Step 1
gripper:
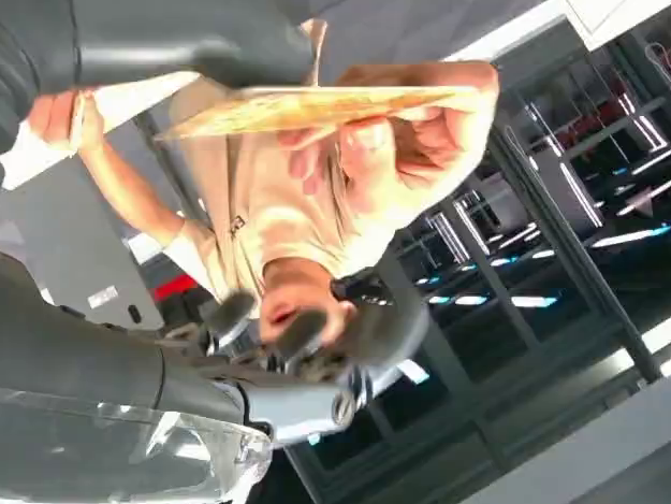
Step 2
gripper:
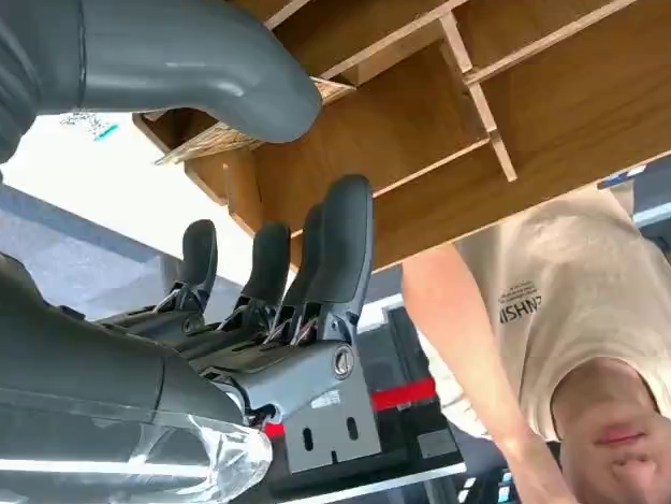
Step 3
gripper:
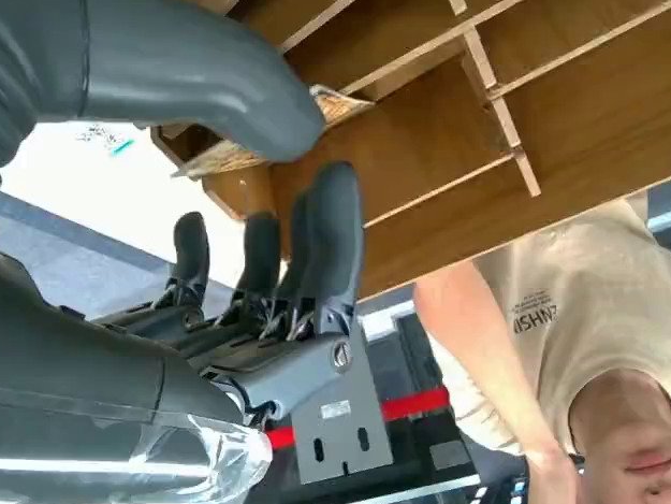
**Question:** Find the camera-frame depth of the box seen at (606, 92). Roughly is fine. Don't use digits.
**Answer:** Eighteen centimetres.

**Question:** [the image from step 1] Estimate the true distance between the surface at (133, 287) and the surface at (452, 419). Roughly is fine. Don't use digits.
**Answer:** Two hundred forty-three centimetres.

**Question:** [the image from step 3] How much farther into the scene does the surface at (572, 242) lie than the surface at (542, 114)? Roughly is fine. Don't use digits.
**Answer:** Fifty-two centimetres.

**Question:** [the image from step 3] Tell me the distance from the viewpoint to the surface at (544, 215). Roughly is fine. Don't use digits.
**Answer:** Eighteen centimetres.

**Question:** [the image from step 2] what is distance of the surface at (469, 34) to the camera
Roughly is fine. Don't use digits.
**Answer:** Fifteen centimetres.

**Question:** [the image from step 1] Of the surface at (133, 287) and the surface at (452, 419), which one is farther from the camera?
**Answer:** The surface at (452, 419).

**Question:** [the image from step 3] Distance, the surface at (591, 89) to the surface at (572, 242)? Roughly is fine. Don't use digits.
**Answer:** Fifty-nine centimetres.

